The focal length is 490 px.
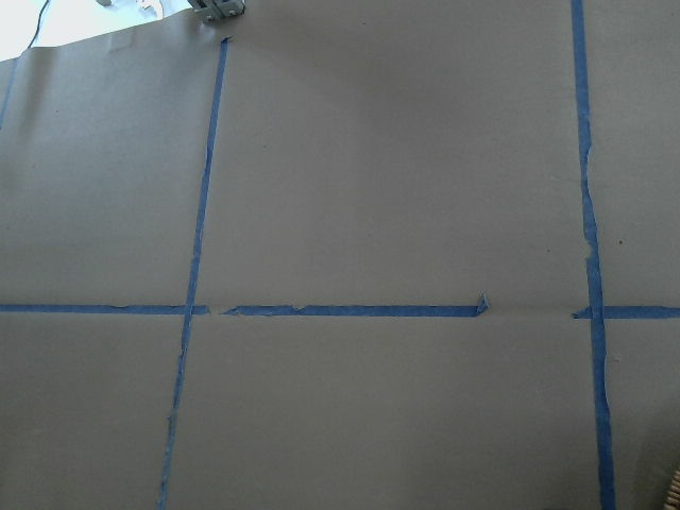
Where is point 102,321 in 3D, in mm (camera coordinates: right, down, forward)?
(-276, 79, 569)

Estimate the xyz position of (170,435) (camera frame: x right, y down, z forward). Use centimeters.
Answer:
(-17.3, 18.4, 49.8)

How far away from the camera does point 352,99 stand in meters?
0.527

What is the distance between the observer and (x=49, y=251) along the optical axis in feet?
2.070

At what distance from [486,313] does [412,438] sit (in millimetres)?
122

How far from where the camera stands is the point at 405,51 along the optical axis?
51.8 centimetres

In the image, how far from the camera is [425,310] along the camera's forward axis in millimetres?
440

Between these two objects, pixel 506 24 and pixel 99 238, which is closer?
pixel 506 24

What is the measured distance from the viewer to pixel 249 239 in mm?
527

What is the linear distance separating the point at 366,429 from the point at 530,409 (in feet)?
0.454

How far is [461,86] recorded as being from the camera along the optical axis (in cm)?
48.5

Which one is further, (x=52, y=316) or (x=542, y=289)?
(x=52, y=316)

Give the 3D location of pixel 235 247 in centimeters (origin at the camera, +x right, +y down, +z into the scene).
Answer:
(-11.4, -0.7, 53.0)

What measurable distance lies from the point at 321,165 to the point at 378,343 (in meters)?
0.198

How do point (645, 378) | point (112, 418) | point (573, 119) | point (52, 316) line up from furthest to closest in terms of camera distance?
point (52, 316) → point (112, 418) → point (573, 119) → point (645, 378)

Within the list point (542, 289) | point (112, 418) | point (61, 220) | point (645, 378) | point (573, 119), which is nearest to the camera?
point (645, 378)

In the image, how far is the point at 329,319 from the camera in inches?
18.51

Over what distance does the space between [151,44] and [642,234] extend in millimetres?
628

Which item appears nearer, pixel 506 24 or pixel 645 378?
pixel 645 378

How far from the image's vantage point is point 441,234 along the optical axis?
0.453 m

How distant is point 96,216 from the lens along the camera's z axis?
2.025 feet

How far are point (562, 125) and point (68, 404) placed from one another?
0.592 meters

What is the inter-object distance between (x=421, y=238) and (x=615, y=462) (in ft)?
0.764
